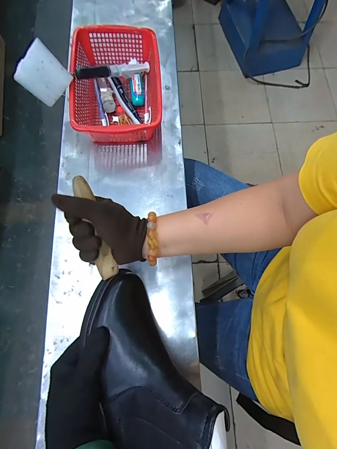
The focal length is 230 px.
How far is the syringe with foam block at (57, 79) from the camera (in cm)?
40.6
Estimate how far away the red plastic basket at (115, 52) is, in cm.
43.0
